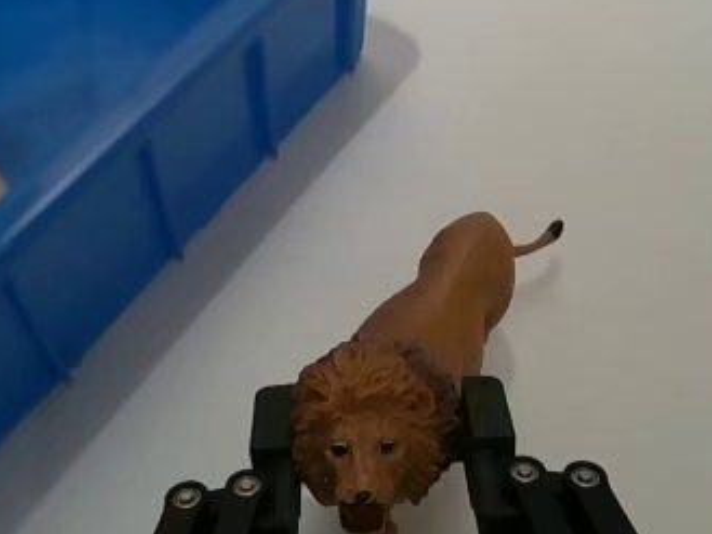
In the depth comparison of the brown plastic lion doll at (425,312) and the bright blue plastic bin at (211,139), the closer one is the brown plastic lion doll.
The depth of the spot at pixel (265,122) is 10.0 inches.
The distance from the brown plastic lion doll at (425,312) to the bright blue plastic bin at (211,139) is 3.4 inches.
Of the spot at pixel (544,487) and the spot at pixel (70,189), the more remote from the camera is the spot at pixel (70,189).
